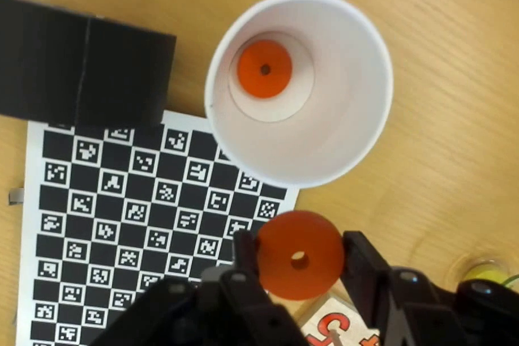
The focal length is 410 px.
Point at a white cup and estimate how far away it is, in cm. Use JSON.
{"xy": [341, 136], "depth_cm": 23.1}
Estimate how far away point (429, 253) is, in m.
0.35
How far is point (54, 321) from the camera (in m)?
0.34
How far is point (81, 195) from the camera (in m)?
0.31
